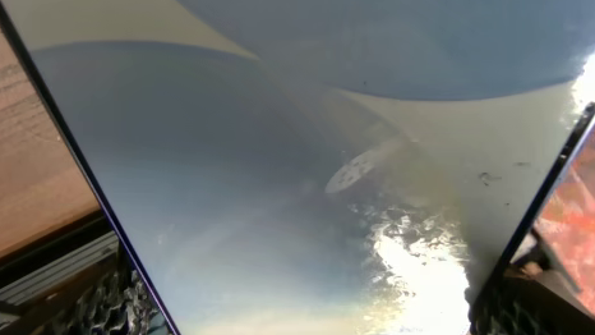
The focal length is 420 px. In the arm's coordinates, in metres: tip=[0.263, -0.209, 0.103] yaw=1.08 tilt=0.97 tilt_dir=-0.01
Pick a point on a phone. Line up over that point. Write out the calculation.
Phone: pixel (324, 74)
Spot straight below the gripper: (314, 274)
Offset right in the picture ≈ 0.017 m
Offset up in the picture ≈ 0.045 m
Picture right, in the arm's axes = (cos(yaw), sin(yaw)) = (cos(1.08), sin(1.08)) = (0.471, 0.882)
Picture up, in the arm's axes = (-sin(yaw), cos(yaw)) = (-0.882, 0.471)
Move = offset right × picture right + offset up × picture up = 0.017 × (0.471, 0.882) + 0.045 × (-0.882, 0.471) = (-0.032, 0.036) m
Target = tip + move = (0.263, -0.209) + (-0.032, 0.036) = (0.231, -0.173) m
Length of the move = √((-0.032)² + 0.036²) = 0.048 m
Lined up to begin with (within 0.02 m)? 0.048 ≥ 0.02, so no
